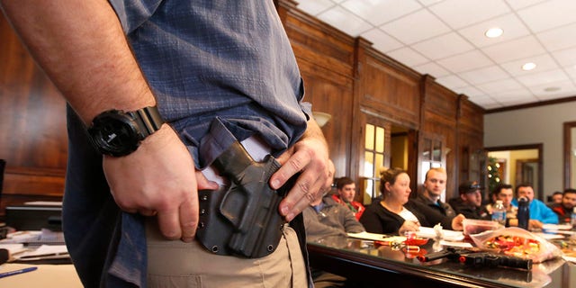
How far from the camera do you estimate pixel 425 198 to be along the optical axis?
3816mm

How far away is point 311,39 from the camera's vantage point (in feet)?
13.1

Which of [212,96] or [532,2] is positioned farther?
[532,2]

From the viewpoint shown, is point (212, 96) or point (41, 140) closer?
point (212, 96)

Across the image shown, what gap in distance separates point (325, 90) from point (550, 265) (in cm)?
312

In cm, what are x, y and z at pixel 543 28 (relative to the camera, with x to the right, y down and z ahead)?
(287, -130, 394)

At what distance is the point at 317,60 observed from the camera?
403 centimetres

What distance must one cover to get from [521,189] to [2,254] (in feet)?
18.4

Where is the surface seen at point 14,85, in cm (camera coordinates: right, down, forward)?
(-190, -40, 243)

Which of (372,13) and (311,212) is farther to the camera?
(372,13)

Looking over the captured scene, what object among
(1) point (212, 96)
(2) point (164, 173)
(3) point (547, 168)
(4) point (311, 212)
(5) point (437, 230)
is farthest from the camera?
(3) point (547, 168)

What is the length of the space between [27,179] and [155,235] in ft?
8.42

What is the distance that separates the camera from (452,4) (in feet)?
11.5

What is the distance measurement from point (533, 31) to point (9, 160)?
5188 millimetres

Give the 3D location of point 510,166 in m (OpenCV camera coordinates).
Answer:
(6.91, 0.68, 10.85)

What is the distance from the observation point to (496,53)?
468 centimetres

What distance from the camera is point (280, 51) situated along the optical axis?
2.15 ft

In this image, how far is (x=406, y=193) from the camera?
301 centimetres

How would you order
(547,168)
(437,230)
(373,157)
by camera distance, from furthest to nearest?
(547,168), (373,157), (437,230)

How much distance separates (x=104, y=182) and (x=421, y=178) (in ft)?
18.0

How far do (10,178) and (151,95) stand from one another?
8.50 ft

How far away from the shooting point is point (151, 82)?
535 mm

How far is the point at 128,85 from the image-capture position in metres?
0.44
